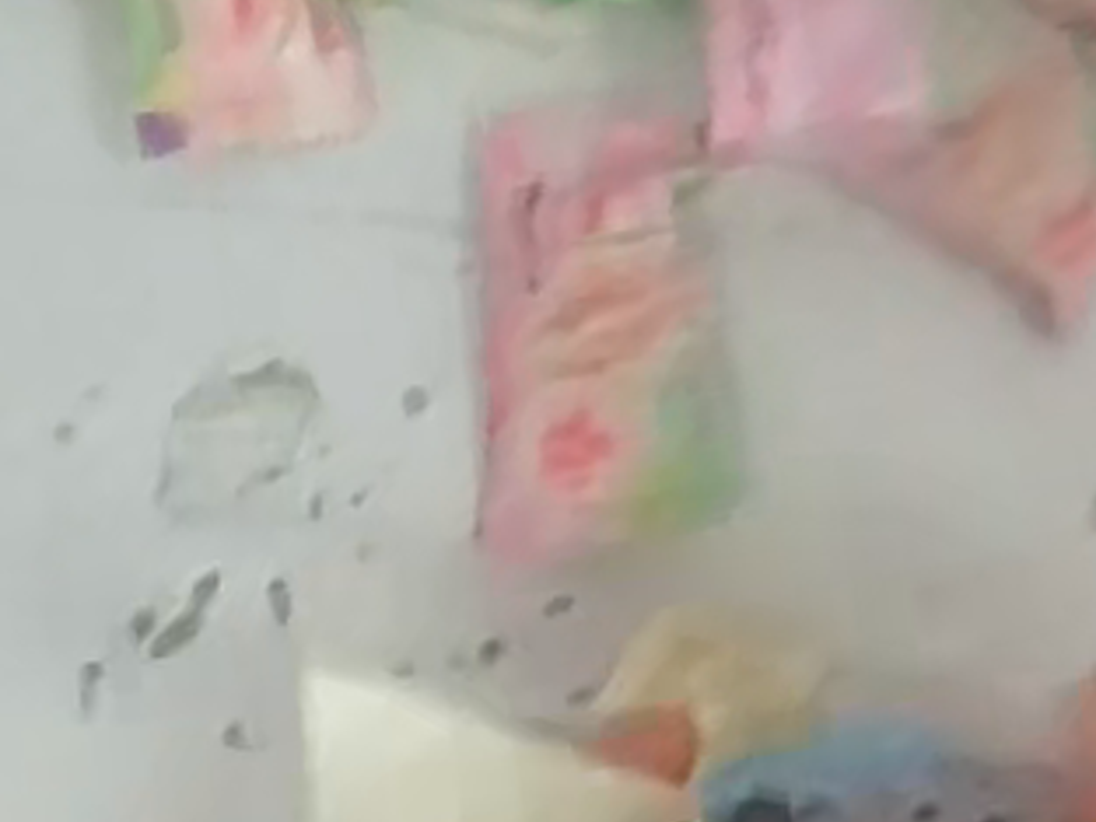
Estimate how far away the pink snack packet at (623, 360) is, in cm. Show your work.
Opposite edges: (603, 102), (609, 549)
Physical size ≈ 6.5 cm
Apparent size = √((609 − 603)² + (549 − 102)²) = 447 px
Focal length ≈ 2340 px
Depth = focal length × physical size ÷ apparent size = 2340 × 6.5 ÷ 447 = 34.0 cm
